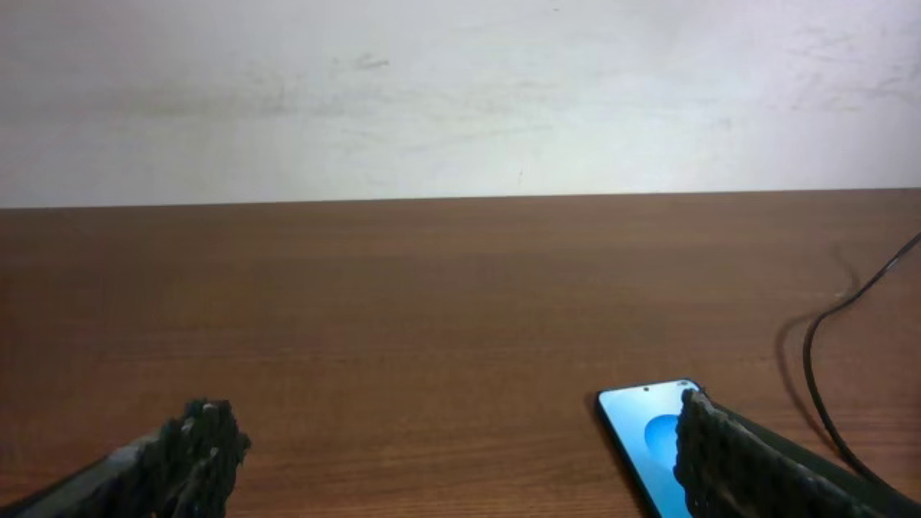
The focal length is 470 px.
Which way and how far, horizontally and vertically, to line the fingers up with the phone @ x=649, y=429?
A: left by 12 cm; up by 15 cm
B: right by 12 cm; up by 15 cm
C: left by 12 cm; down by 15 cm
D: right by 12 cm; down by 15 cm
D: right by 12 cm; down by 15 cm
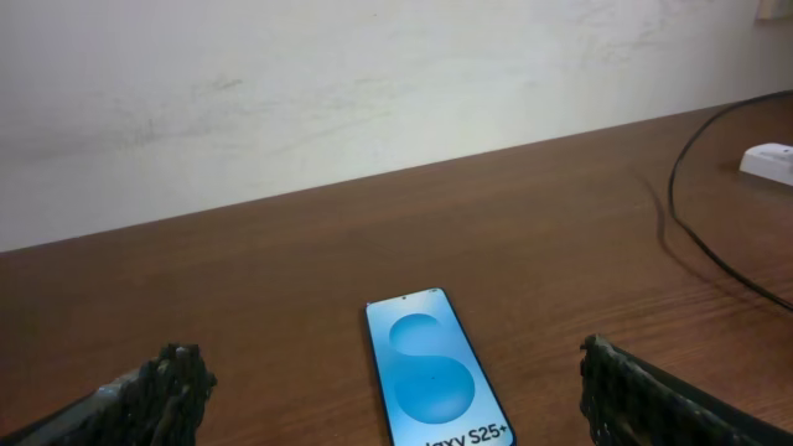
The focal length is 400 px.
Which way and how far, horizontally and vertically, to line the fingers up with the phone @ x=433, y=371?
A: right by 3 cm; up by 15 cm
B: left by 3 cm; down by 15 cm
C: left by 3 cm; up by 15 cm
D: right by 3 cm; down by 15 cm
D: right by 3 cm; down by 15 cm
